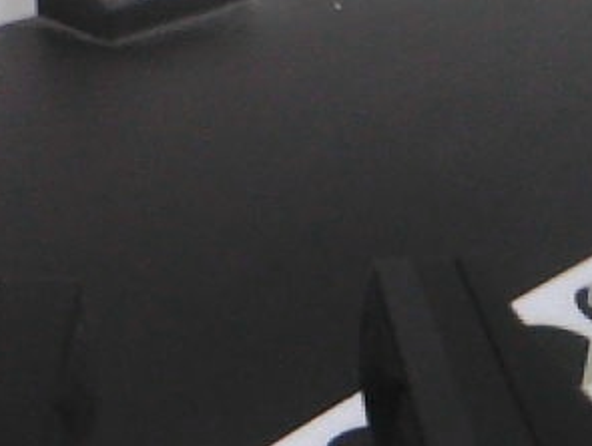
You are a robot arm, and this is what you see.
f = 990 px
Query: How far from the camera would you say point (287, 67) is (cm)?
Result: I'd say 64.5 centimetres.
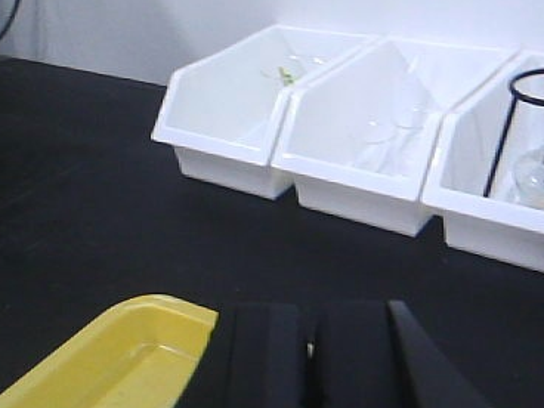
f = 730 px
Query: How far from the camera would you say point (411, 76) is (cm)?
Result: I'd say 81.4 centimetres.
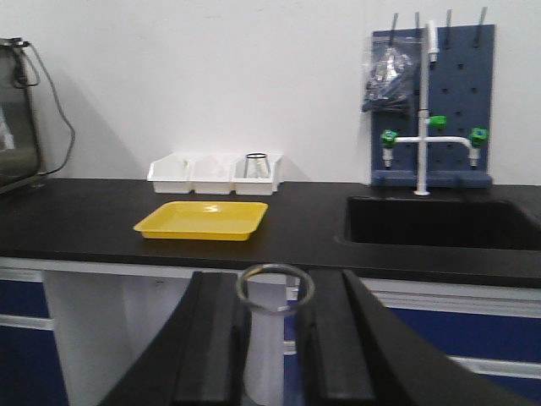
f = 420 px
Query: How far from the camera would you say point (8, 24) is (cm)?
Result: I'd say 172.7 centimetres.
